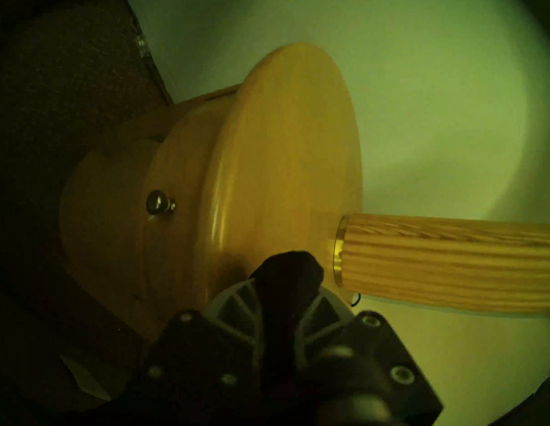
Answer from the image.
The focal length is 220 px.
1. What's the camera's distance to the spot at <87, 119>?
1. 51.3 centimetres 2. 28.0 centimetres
1
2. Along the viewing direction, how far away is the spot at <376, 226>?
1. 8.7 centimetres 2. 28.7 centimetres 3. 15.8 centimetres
2
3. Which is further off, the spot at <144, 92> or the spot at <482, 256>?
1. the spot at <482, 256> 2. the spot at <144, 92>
2
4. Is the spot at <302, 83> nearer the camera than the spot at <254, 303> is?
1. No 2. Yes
1
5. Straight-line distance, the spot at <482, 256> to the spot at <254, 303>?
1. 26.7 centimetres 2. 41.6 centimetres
1
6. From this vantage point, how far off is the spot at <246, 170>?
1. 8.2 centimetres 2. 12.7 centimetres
2
